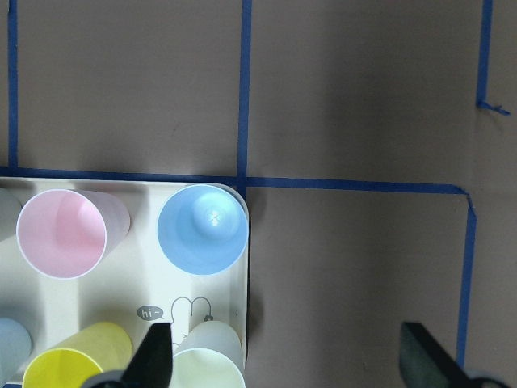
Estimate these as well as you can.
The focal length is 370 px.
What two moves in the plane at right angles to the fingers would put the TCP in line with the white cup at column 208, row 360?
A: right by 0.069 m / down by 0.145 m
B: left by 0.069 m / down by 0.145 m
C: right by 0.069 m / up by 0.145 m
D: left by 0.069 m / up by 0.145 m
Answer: B
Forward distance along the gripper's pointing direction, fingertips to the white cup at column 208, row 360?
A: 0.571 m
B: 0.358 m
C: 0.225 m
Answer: C
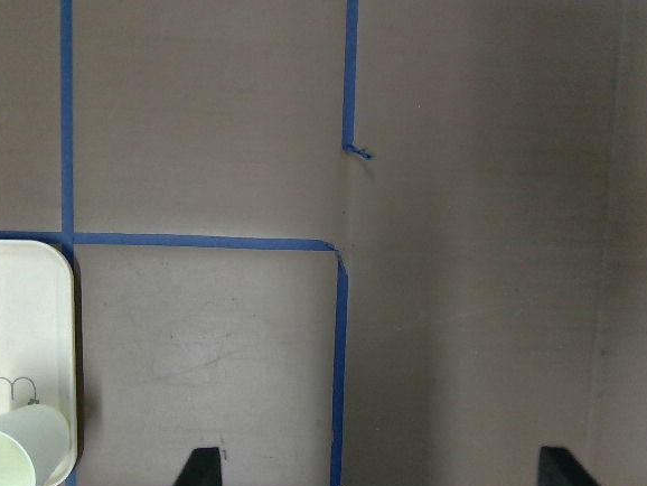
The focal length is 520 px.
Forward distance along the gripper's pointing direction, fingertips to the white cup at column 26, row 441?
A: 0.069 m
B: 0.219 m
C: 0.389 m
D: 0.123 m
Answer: B
